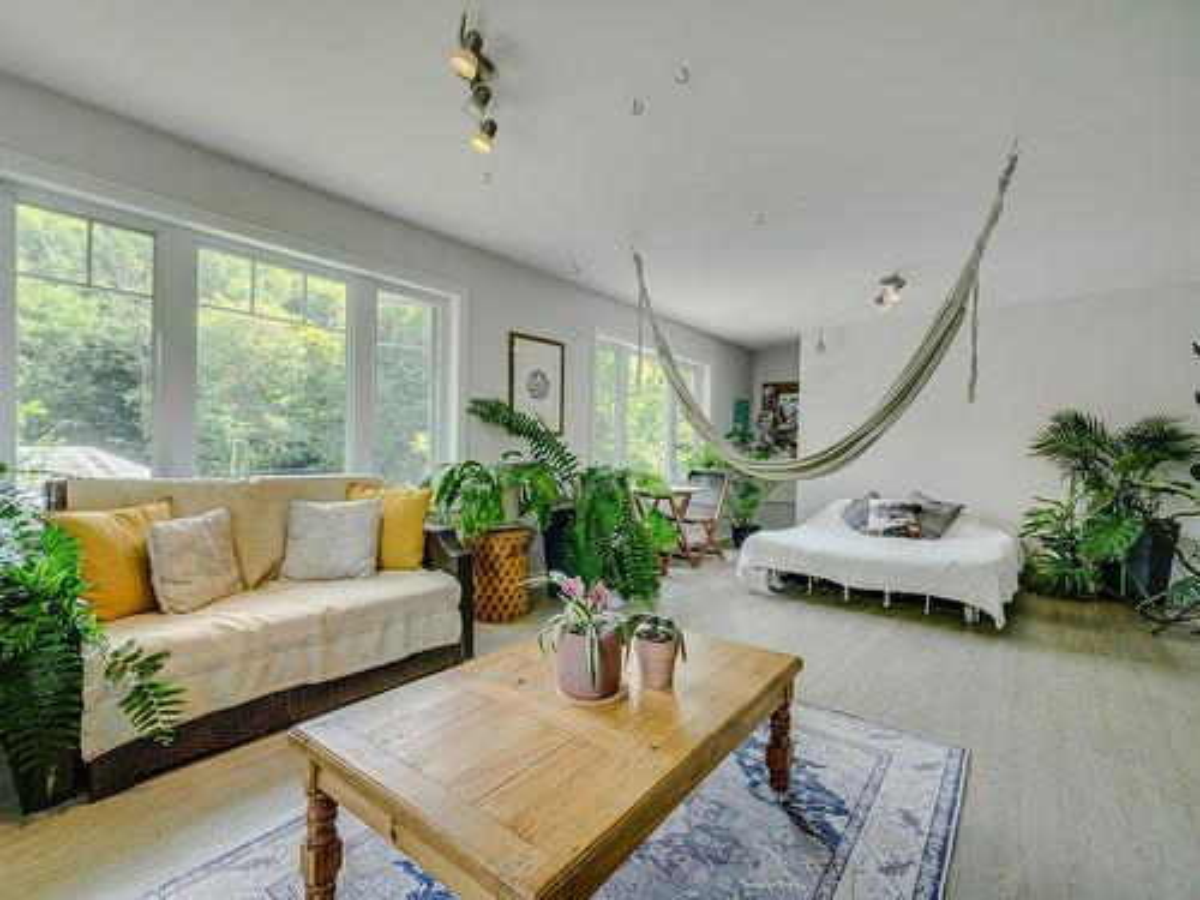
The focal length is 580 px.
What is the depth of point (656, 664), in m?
1.54
